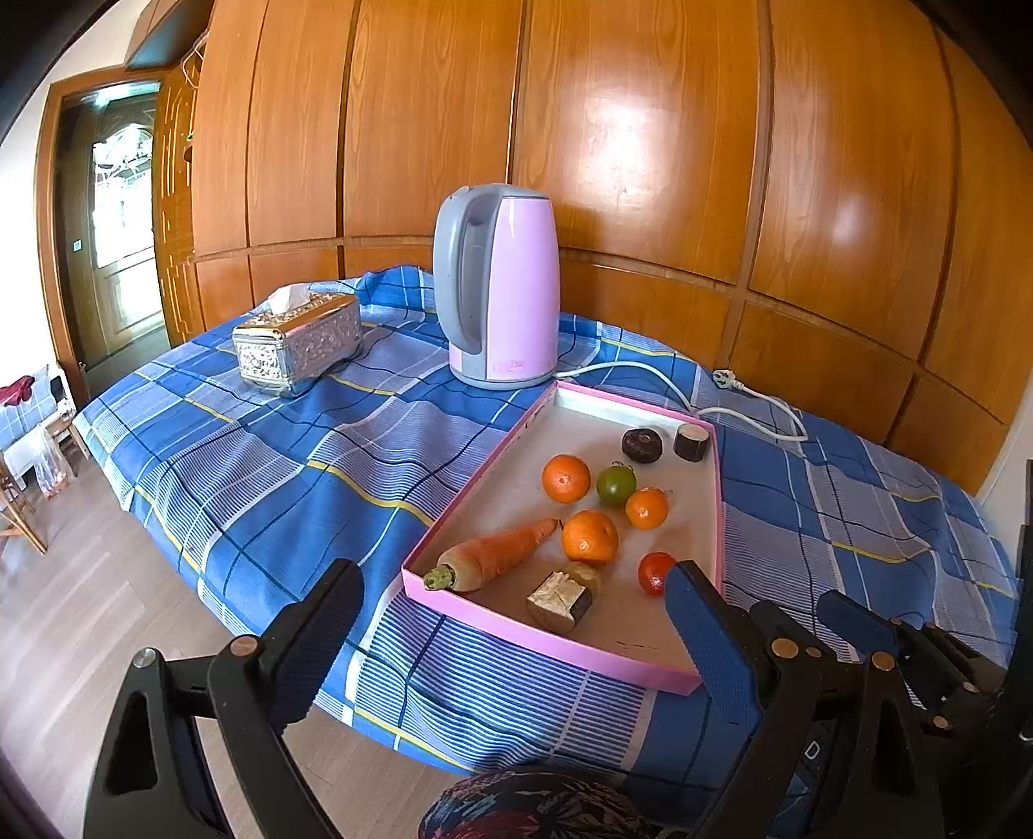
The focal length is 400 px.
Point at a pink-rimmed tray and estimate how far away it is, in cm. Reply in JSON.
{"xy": [549, 641], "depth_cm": 19.3}
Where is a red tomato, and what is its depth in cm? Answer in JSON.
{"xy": [656, 573], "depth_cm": 24.1}
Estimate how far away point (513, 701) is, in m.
0.188
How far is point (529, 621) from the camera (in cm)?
22.7
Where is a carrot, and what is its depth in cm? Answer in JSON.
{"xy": [494, 555], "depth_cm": 23.0}
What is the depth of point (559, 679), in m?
0.197
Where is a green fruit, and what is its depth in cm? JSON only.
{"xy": [615, 486], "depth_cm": 30.7}
